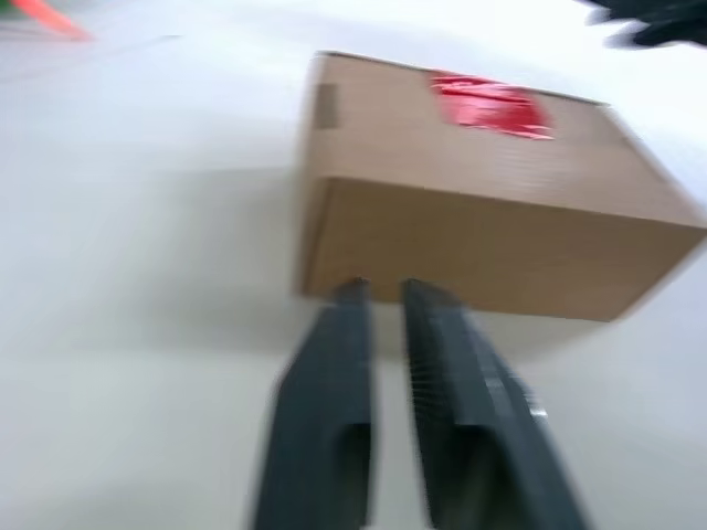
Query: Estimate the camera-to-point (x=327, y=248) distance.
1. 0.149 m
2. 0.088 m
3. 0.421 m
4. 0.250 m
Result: 1.
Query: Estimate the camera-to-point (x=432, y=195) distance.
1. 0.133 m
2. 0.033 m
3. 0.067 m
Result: 1.
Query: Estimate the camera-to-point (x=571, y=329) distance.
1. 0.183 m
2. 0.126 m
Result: 1.
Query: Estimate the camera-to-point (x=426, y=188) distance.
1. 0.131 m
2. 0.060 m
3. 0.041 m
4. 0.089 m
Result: 1.
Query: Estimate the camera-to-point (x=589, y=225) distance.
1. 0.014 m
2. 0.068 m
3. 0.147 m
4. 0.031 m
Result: 3.
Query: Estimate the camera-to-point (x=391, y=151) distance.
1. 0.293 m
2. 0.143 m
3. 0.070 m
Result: 2.
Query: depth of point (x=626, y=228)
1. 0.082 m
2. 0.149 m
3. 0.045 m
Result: 2.
